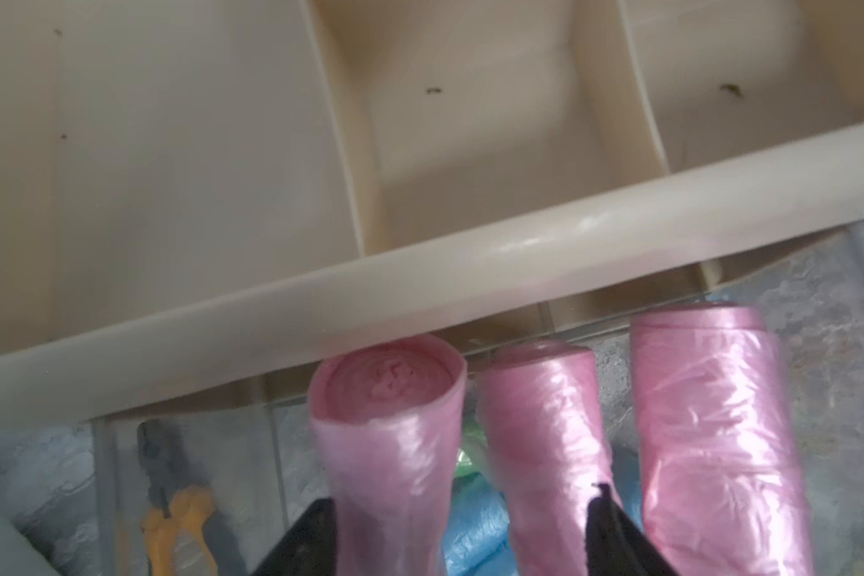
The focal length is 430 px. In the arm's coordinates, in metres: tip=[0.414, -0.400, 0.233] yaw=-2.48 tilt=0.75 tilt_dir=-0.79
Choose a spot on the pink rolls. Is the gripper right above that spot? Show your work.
Pink rolls: at (384, 484)
Going straight down, the gripper lands at: (499, 447)
Error right in the picture ≈ -0.015 m
Error up in the picture ≈ 0.009 m (measured in the arm's xy plane; from this camera angle, the point appears below the landing spot)
Picture right, in the arm's axes = (cos(yaw), sin(yaw)) = (cos(-2.48), sin(-2.48)) = (-0.789, -0.614)
Picture up, in the arm's axes = (-sin(yaw), cos(yaw)) = (0.614, -0.789)
Move = error right × picture right + error up × picture up = -0.015 × (-0.789, -0.614) + 0.009 × (0.614, -0.789) = (0.017, 0.002) m
Goal = tip + move = (0.414, -0.400) + (0.017, 0.002) = (0.431, -0.398) m
Length of the move = √(0.017² + 0.002²) = 0.017 m
Lined up (within 0.02 m)? 0.017 < 0.02, so yes
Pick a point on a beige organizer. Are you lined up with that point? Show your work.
Beige organizer: at (128, 154)
Going straight down, the gripper lands at: (499, 447)
Error right in the picture ≈ -0.083 m
Error up in the picture ≈ 0.081 m
Picture right, in the arm's axes = (cos(yaw), sin(yaw)) = (cos(-2.48), sin(-2.48)) = (-0.789, -0.614)
Picture up, in the arm's axes = (-sin(yaw), cos(yaw)) = (0.614, -0.789)
Move = error right × picture right + error up × picture up = -0.083 × (-0.789, -0.614) + 0.081 × (0.614, -0.789) = (0.115, -0.013) m
Goal = tip + move = (0.414, -0.400) + (0.115, -0.013) = (0.529, -0.413) m
Length of the move = √(0.115² + (-0.013)²) = 0.116 m
Lined up (within 0.02 m)? 0.116 ≥ 0.02, so no
